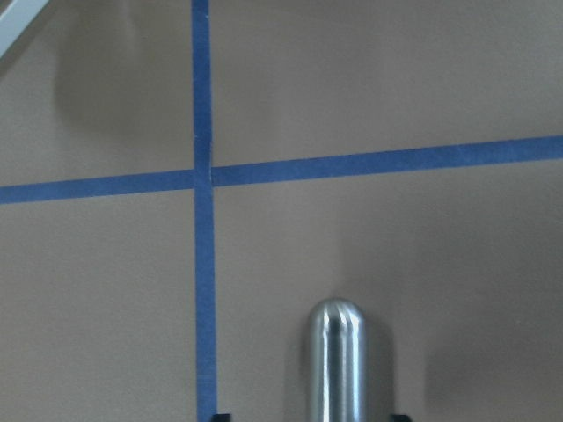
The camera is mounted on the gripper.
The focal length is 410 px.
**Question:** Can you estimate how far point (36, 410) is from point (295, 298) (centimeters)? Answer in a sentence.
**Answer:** Measured in 3D, the distance from point (295, 298) to point (36, 410) is 14.5 cm.

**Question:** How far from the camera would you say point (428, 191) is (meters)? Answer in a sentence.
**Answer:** The camera sees point (428, 191) at a depth of 0.177 m.

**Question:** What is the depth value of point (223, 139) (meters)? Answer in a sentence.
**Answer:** The distance from the camera to point (223, 139) is 0.201 m.

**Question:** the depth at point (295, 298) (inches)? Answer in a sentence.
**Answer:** Relative to the camera, point (295, 298) sits at a depth of 7.2 in.

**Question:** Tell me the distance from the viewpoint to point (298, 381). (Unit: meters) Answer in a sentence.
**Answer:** The z-distance from the camera to point (298, 381) is 0.179 m.

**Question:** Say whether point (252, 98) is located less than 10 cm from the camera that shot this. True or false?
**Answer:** false

